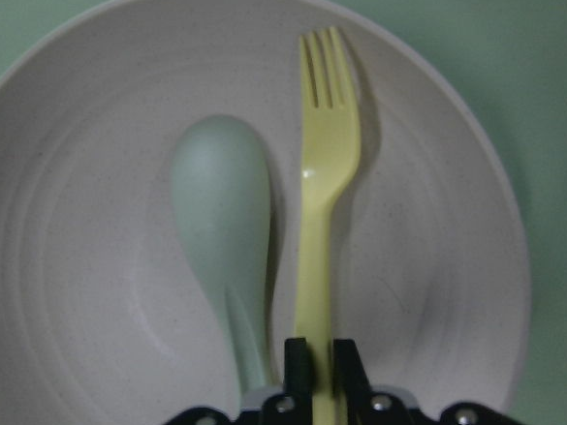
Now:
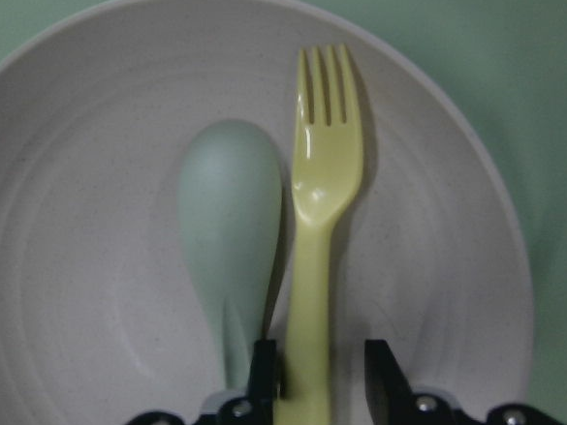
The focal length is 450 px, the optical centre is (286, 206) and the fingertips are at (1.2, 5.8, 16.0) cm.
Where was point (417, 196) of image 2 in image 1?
[418, 174]
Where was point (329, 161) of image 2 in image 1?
[331, 141]
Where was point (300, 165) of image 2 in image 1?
[305, 148]
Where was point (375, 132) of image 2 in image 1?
[377, 115]
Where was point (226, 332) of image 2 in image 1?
[230, 315]
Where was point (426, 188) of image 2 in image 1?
[427, 167]
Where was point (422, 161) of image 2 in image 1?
[421, 141]
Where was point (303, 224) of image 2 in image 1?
[306, 203]
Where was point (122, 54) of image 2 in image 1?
[131, 48]
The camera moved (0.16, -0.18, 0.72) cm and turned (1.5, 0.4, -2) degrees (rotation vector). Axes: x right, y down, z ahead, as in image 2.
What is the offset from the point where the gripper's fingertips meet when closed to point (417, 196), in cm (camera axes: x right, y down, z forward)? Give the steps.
Same point in image 1: (418, 174)
Lens distortion: small
Without the rotation = (418, 174) rotated by (-1.5, -0.4, 2) degrees = (415, 190)
Parallax in y = 190 - 196 = -6 px, too small to triangulate
Depth: about 14.6 cm
Right of the camera = (x - centre x) * depth / focal length = (417 - 286) * 14.6 / 450 = 4.3 cm
Down from the camera = (y - centre y) * depth / focal length = (196 - 206) * 14.6 / 450 = -0.3 cm
Offset = (right, down, depth) - fingertips = (4.3, -0.3, 14.6) - (1.2, 5.8, 16.0) = (3.1, -6.1, -1.4) cm
Between the fingers? no
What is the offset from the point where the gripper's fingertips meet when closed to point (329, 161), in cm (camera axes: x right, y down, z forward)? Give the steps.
Same point in image 1: (331, 141)
Lens distortion: small
Without the rotation = (331, 141) rotated by (-1.5, -0.4, 2) degrees = (330, 155)
Parallax in y = 155 - 161 = -6 px, too small to triangulate
Depth: about 14.8 cm
Right of the camera = (x - centre x) * depth / focal length = (329 - 286) * 14.8 / 450 = 1.4 cm
Down from the camera = (y - centre y) * depth / focal length = (161 - 206) * 14.8 / 450 = -1.5 cm
Offset = (right, down, depth) - fingertips = (1.4, -1.5, 14.8) - (1.2, 5.8, 16.0) = (0.2, -7.3, -1.2) cm
Between the fingers? no
